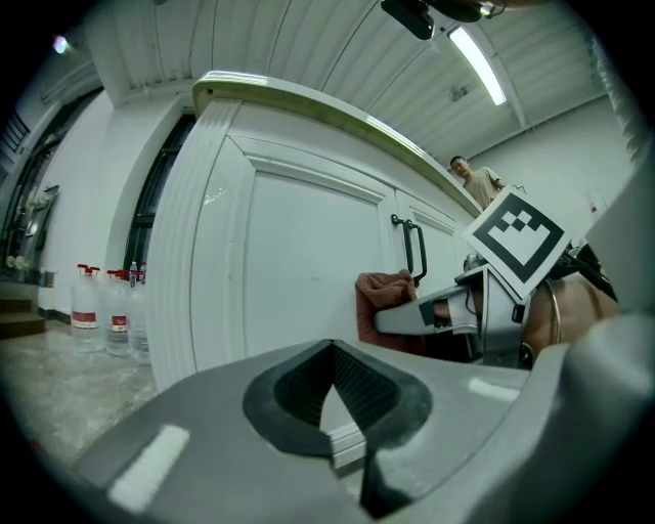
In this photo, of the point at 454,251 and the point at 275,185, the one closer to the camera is the point at 275,185.
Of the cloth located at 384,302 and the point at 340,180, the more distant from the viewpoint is the point at 340,180.
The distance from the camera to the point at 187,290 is 11.4 cm.
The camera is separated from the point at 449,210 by 38.1 cm.
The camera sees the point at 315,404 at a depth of 6.3 cm.
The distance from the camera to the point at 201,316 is 11.6 cm.
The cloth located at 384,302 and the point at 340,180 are 17.8 cm apart.
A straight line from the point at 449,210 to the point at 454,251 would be 13.1 cm long.
